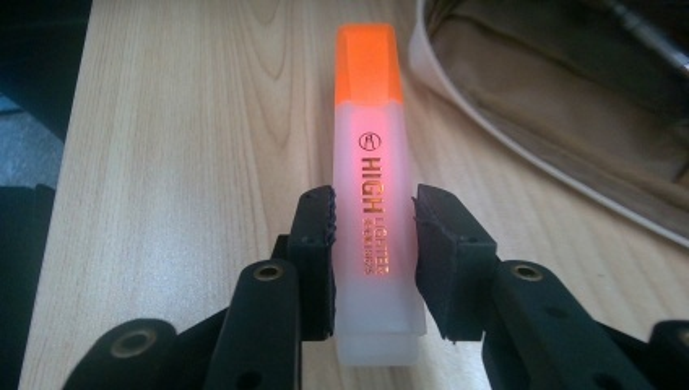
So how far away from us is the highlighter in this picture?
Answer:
Approximately 11.0 cm.
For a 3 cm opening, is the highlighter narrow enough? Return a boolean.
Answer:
true
